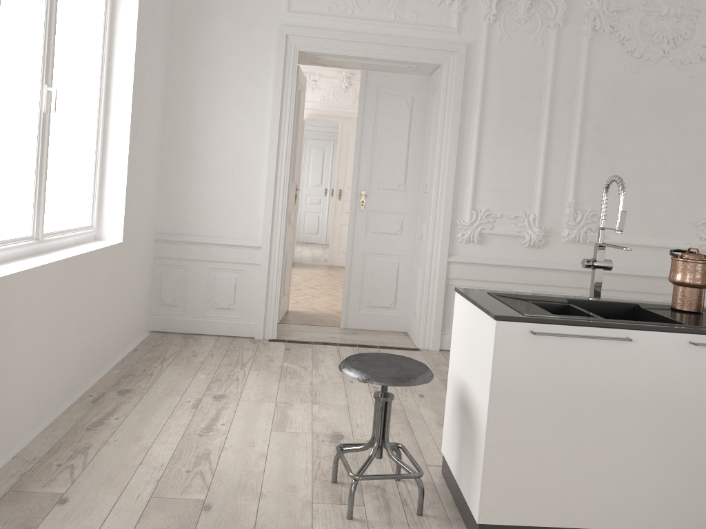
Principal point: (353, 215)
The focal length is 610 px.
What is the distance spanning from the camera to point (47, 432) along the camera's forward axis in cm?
297

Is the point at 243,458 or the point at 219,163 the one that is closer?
the point at 243,458

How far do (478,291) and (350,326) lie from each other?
122 inches

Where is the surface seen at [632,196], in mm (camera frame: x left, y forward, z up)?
(-2421, 5278, 166)

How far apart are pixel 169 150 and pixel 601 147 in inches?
144

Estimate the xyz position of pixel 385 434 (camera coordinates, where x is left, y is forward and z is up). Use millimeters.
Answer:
(-138, 2563, -922)

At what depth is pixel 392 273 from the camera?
5.73 meters

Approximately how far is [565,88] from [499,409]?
3.68 meters

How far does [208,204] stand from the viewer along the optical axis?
5.04 metres

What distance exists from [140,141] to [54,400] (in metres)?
1.92

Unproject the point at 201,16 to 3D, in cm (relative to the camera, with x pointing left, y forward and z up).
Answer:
(123, 496, 163)

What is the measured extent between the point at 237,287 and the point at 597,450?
338cm

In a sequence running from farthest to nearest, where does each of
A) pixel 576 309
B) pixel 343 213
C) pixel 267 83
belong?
pixel 343 213 > pixel 267 83 > pixel 576 309

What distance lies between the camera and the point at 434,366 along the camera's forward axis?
4.69 meters

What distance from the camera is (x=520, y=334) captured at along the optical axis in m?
2.24

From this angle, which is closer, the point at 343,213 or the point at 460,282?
the point at 460,282

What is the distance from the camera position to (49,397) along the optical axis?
3.11m

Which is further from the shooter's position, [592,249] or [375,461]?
[592,249]

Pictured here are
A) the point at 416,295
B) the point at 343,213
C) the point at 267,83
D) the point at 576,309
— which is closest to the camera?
the point at 576,309

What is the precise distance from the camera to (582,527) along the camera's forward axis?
2.29 meters

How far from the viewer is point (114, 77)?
408 centimetres

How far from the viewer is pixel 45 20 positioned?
313 cm

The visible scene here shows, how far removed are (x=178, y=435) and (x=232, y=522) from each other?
0.85m
